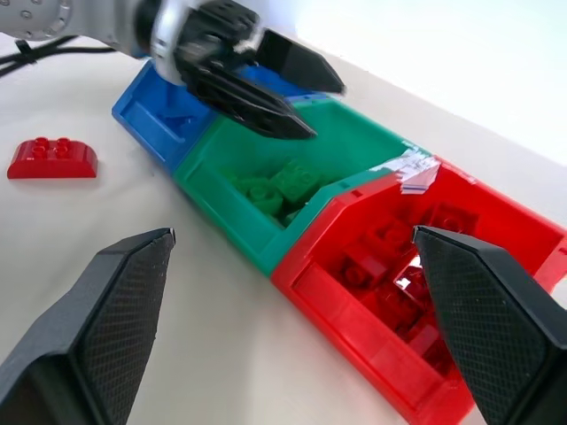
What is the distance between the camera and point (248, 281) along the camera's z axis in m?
0.24

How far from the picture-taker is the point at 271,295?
237 mm

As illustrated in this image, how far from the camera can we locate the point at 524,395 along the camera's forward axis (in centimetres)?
6.1

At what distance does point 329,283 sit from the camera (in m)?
0.21

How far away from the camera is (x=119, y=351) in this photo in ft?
0.22

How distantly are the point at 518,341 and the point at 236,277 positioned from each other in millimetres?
196

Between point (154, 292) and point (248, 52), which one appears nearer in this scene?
point (154, 292)

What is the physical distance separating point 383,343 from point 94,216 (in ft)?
0.73

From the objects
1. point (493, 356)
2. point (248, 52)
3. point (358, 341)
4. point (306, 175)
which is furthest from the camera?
point (306, 175)

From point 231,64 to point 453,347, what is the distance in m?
0.21

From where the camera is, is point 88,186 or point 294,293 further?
point 88,186

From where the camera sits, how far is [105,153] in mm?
333

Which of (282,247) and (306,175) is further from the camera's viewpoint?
(306,175)

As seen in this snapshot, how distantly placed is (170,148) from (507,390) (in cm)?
27.3

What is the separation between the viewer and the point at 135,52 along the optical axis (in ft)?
0.80

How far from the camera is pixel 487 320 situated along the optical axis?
69 mm

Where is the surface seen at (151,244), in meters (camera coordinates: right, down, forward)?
(-0.030, 0.008, 0.085)

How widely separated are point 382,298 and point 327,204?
0.07m

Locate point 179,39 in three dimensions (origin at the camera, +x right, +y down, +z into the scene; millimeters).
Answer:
(-59, -104, 210)

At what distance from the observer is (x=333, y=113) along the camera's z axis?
1.110 ft

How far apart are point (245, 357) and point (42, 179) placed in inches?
8.89

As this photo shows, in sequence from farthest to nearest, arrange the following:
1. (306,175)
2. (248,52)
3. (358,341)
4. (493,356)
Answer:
(306,175) > (248,52) > (358,341) > (493,356)

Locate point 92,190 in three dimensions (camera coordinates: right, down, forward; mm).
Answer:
(-153, -17, 289)
